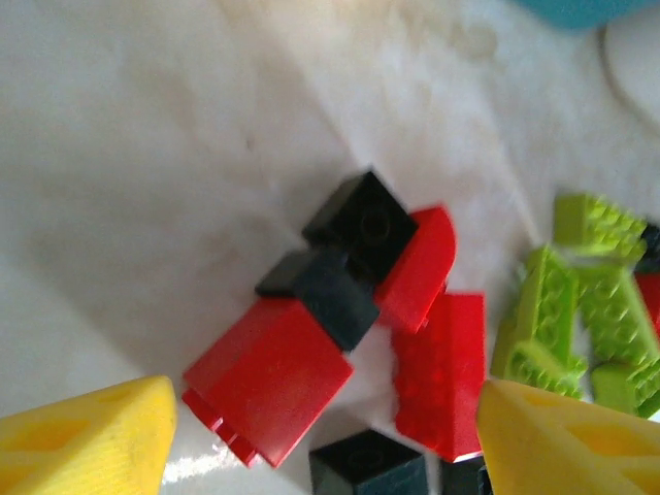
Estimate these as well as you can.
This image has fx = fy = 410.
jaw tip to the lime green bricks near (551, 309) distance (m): 0.170
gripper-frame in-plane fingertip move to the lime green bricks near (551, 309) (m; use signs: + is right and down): (0.120, 0.050)
